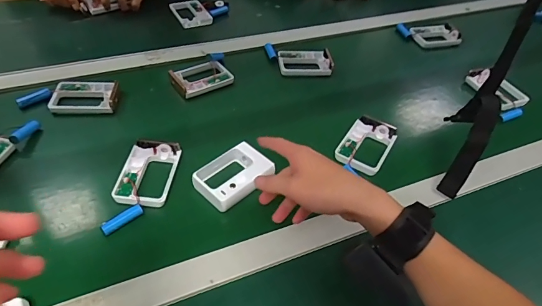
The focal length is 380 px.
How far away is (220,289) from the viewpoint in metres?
0.41

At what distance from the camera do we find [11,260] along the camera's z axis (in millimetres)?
175

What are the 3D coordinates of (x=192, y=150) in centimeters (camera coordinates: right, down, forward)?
(-11.6, -0.4, 55.9)

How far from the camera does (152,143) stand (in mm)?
539

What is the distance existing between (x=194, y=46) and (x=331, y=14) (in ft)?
1.45

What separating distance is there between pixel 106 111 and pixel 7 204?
0.19 meters

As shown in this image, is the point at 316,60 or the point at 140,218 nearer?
the point at 140,218

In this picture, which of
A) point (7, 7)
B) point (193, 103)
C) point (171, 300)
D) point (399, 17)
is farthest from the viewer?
point (399, 17)

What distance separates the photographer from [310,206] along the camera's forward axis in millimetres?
383

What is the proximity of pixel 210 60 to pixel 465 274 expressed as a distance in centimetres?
53.4

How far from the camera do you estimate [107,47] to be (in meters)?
0.75

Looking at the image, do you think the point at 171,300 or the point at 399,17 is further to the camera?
the point at 399,17

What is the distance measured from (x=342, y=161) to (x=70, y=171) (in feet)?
1.28

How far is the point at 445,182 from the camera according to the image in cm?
50.1

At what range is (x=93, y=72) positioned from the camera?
2.214 ft

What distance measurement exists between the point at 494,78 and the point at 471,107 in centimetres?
4.2

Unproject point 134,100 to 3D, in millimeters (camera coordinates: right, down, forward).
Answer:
(-225, -85, 624)

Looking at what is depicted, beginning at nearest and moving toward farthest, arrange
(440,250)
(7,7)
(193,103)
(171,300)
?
(440,250)
(171,300)
(193,103)
(7,7)

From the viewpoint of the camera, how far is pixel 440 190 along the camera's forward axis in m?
0.51

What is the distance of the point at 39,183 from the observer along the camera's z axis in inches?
20.22

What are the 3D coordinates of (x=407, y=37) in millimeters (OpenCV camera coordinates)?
(311, -261, 863)

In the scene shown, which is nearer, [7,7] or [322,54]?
[322,54]

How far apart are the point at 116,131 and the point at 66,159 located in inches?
3.17
